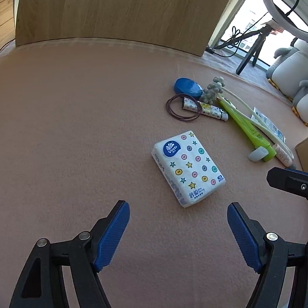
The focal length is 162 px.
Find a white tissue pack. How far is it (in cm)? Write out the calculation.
Position in the image: (188, 168)
Edges: (170, 138), (206, 197)
Span in pixels = sqrt((206 - 170)**2 + (197 - 138)**2) = 69 px
True span ~ 7.5 cm
Depth = focal length * true span / span in pixels = 162 * 7.5 / 69 = 17.6 cm
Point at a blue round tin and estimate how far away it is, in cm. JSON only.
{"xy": [187, 87], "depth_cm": 25.7}
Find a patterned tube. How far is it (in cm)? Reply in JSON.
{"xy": [205, 108], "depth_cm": 24.9}
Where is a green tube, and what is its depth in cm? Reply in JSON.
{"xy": [250, 132], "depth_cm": 25.6}
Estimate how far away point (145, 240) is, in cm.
14.7
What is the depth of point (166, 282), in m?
0.132
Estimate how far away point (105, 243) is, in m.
0.069
